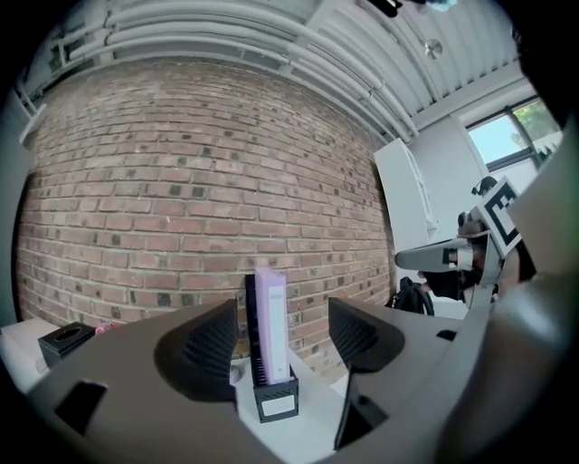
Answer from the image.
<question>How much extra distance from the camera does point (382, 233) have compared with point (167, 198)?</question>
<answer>about 55.2 centimeters</answer>
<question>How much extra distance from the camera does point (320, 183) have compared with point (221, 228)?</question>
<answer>about 25.2 centimeters</answer>
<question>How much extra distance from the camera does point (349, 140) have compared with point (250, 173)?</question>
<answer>about 45.1 centimeters</answer>
